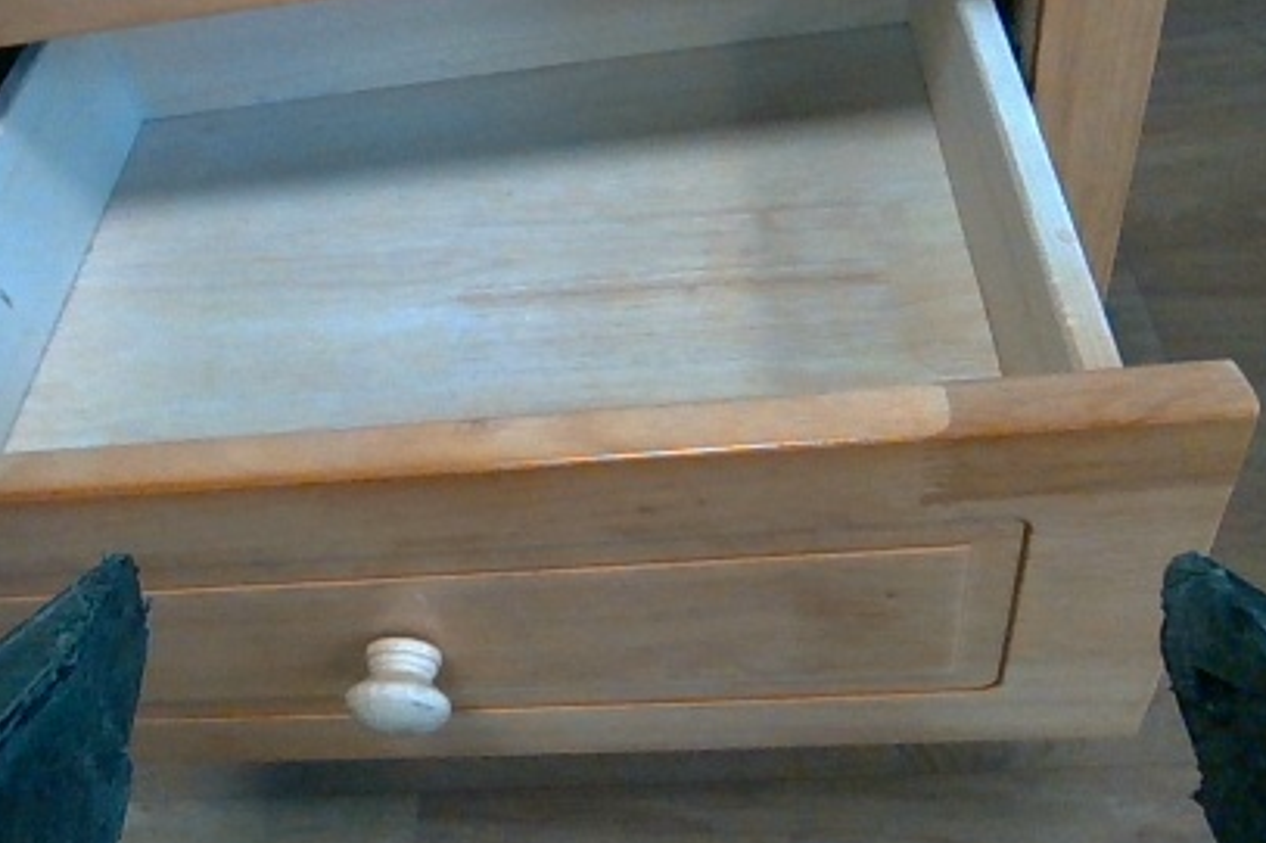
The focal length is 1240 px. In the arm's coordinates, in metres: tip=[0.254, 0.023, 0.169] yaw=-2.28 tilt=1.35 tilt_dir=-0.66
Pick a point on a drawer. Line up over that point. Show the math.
Drawer: at (465, 483)
Where the gripper would land: below the picture
Error right in the picture ≈ -0.046 m
Error up in the picture ≈ 0.104 m
Picture right, in the arm's axes = (cos(yaw), sin(yaw)) = (cos(-2.28), sin(-2.28)) = (-0.651, -0.759)
Picture up, in the arm's axes = (-sin(yaw), cos(yaw)) = (0.759, -0.651)
Move = error right × picture right + error up × picture up = -0.046 × (-0.651, -0.759) + 0.104 × (0.759, -0.651) = (0.109, -0.033) m
Goal = tip + move = (0.254, 0.023) + (0.109, -0.033) = (0.363, -0.010) m
Length of the move = √(0.109² + (-0.033)²) = 0.114 m
Lined up to begin with (within 0.02 m)? 0.114 ≥ 0.02, so no
